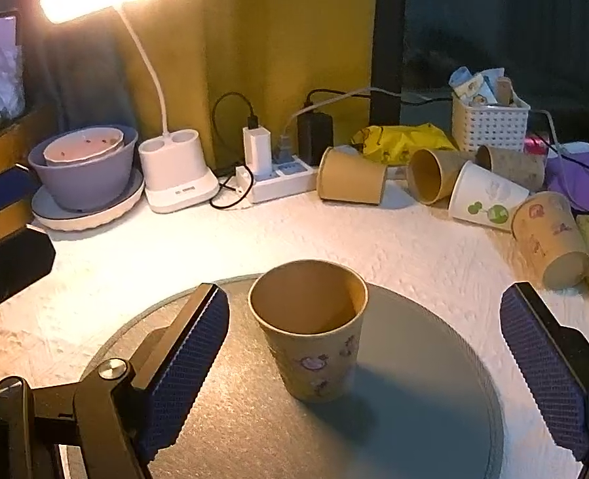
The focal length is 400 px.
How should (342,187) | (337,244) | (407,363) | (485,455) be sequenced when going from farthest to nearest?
1. (342,187)
2. (337,244)
3. (407,363)
4. (485,455)

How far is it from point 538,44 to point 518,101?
363mm

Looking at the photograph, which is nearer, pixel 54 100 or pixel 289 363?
pixel 289 363

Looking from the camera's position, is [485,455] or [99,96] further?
[99,96]

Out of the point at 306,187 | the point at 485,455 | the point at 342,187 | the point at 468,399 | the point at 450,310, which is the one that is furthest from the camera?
the point at 306,187

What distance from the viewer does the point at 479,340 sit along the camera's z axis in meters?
0.299

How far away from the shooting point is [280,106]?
540 mm

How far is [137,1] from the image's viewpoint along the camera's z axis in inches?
16.49

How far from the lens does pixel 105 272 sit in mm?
408

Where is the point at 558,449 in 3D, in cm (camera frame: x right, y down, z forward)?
(16.5, 15.0, 20.2)

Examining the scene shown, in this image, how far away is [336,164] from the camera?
0.484 meters

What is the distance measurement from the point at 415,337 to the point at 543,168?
12.26 inches

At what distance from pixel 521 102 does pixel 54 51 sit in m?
0.708

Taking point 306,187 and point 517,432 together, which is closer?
point 517,432

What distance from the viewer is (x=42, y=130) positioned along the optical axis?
520mm

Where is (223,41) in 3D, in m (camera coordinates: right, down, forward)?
(-0.103, -0.257, 0.489)

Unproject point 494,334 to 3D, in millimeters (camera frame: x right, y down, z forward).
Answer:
(162, 85, 301)

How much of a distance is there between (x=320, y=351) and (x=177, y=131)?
425 millimetres

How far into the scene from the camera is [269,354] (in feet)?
1.027

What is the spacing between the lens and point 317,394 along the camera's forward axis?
0.262 metres

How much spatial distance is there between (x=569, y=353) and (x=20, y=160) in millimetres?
600

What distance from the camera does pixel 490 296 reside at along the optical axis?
0.341 metres

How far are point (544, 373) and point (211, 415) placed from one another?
238 millimetres
